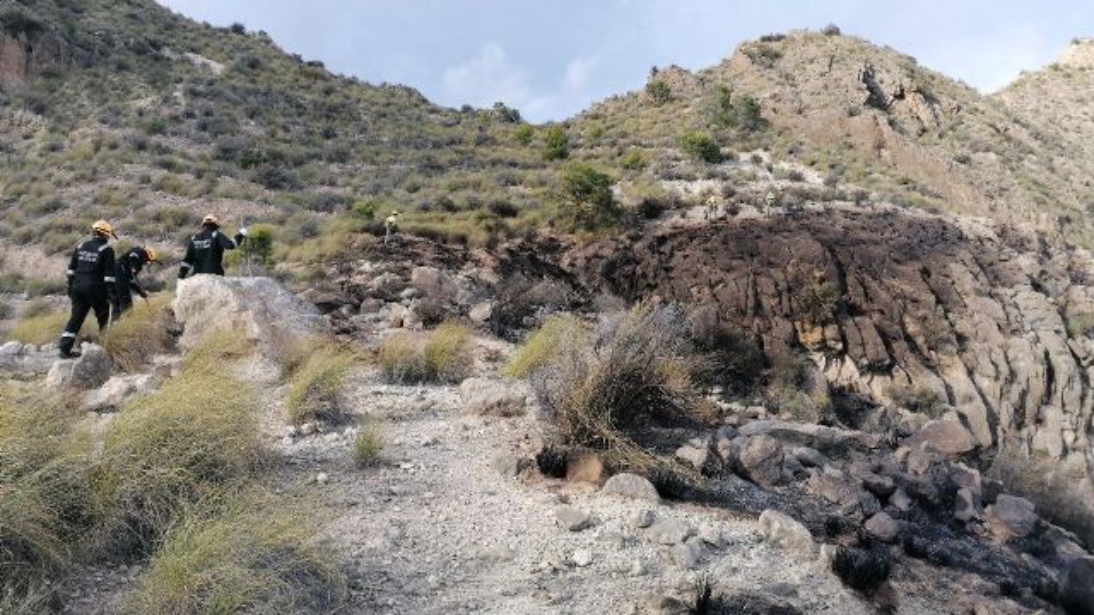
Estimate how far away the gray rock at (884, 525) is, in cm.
704.3
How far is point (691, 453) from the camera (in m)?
7.30
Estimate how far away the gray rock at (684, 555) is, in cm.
560.2
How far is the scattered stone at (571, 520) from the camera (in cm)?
590.6
